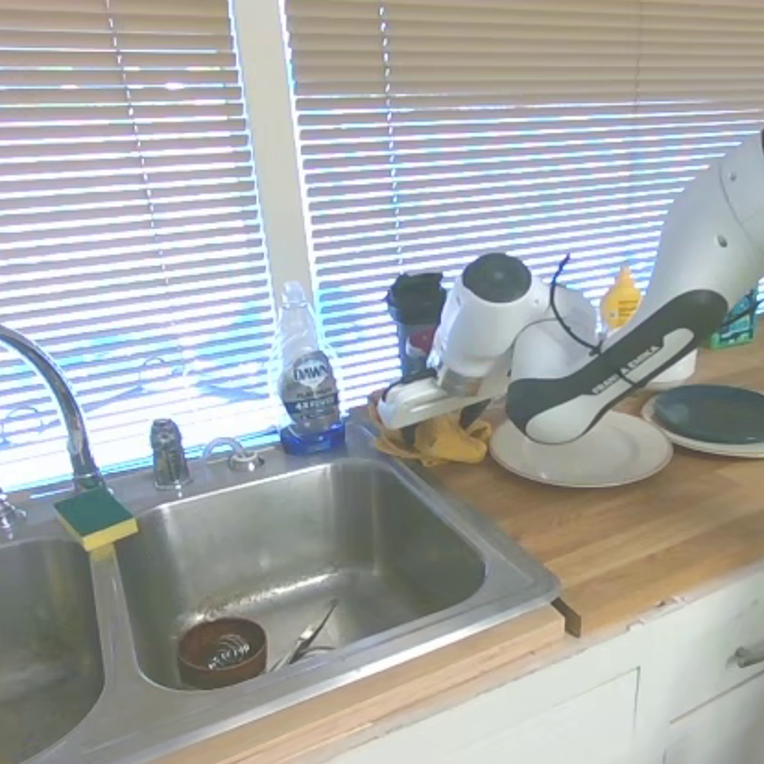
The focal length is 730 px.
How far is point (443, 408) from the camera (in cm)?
94.5
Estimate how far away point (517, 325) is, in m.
0.780
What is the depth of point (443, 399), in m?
0.921
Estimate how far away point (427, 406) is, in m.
0.918
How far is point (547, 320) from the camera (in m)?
0.790
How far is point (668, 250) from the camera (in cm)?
66.1
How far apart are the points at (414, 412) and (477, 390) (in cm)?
9.1
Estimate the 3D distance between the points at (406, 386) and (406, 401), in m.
0.018
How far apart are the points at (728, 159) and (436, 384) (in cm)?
40.5
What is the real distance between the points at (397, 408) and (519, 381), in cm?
17.8
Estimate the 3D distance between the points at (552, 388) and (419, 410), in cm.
22.9
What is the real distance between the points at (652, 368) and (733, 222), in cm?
15.2
